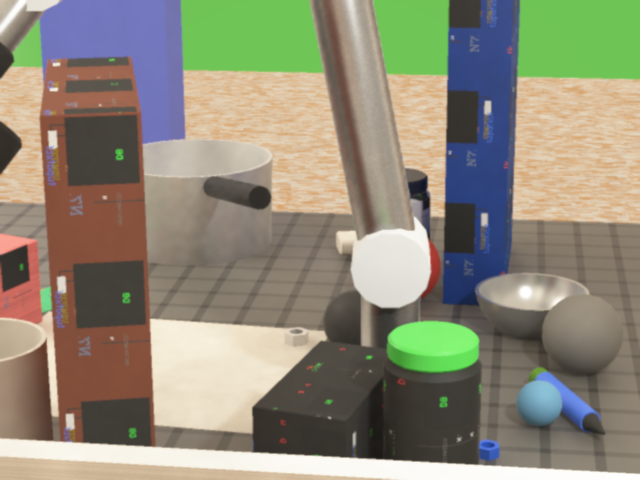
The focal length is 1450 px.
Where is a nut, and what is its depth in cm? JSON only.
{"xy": [489, 450], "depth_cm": 105.7}
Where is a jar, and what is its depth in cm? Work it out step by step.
Location: (432, 394)
Edge pixels: (383, 391), (480, 394)
Size in pixels = sqrt((480 - 383)**2 + (394 - 391)**2) = 97 px
True size ~ 6.5 cm
Distance = focal length * true size / size in pixels = 1450 * 6.5 / 97 = 97.2 cm
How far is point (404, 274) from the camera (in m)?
1.088
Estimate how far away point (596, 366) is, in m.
1.193
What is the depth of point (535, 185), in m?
4.119
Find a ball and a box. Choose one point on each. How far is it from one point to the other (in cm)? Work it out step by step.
Ball: at (539, 403), depth ~ 109.8 cm
Box: at (325, 405), depth ~ 97.1 cm
Difference across the image ~ 16.3 cm
Depth difference = 109.8 - 97.1 = 12.7 cm
Distance = sqrt(difference across the image**2 + depth difference**2) = sqrt(16.3**2 + 12.7**2) = 20.7 cm
